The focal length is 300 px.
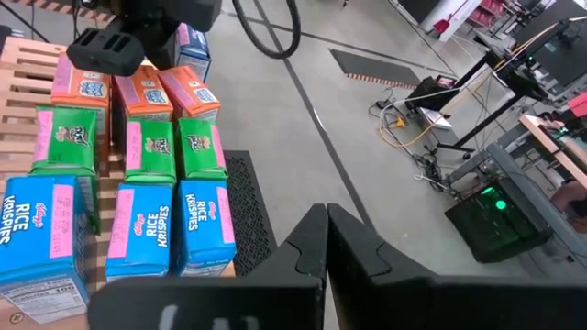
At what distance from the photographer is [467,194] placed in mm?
2653

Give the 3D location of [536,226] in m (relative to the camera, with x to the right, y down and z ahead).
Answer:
(1.623, 0.411, 1.995)

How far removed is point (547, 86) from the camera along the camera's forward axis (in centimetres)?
247.0

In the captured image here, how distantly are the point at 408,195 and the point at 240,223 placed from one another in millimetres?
1846

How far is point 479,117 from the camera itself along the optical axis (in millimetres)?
3973

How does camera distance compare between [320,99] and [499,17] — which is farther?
[499,17]

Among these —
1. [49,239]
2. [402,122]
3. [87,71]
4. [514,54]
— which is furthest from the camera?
[402,122]

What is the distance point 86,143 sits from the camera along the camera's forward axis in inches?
9.58

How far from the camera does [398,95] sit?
140.79 inches

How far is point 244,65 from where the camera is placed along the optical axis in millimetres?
2544

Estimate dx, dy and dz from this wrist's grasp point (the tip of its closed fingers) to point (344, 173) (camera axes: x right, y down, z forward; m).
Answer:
(0.337, 0.035, 2.113)

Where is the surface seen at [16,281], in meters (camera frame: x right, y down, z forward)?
(-0.172, 0.070, 0.179)

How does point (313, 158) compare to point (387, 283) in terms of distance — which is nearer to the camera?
point (387, 283)

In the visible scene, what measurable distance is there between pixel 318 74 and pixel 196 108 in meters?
2.852

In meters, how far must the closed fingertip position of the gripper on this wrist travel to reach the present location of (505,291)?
0.076

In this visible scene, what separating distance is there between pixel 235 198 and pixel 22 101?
2.088 feet

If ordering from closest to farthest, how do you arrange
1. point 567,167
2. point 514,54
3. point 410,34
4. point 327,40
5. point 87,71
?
point 87,71 → point 567,167 → point 514,54 → point 327,40 → point 410,34

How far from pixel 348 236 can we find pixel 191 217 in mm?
194

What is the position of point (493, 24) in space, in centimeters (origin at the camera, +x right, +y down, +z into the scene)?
(374.9, -272.6, 560.1)

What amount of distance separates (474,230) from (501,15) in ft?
17.151

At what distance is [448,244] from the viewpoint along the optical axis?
2.247 meters

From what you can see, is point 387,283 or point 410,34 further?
point 410,34

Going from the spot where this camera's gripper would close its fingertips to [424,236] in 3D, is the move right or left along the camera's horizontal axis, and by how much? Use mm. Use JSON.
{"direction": "right", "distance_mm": 921}

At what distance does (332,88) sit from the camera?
297.0 cm

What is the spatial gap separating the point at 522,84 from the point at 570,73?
32.3cm

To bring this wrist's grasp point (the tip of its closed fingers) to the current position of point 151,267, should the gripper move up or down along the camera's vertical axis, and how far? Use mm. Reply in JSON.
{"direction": "down", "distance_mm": 54}

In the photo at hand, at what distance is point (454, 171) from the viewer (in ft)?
9.166
